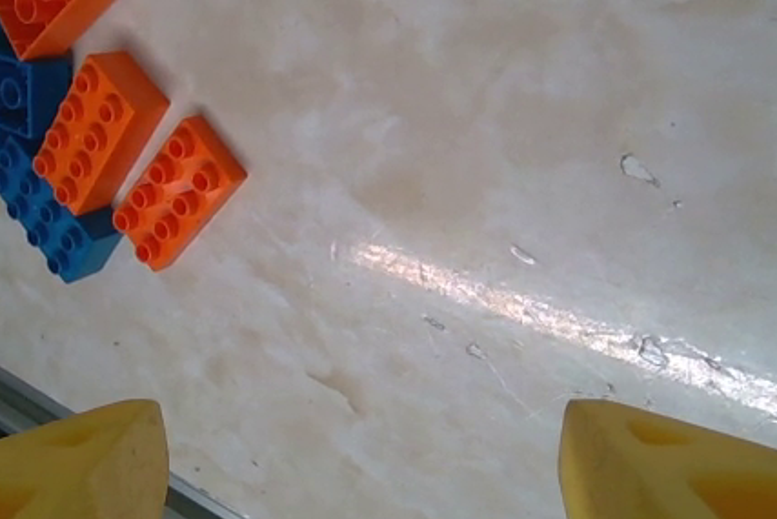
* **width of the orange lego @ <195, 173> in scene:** 3 centimetres
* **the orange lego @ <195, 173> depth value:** 27 centimetres
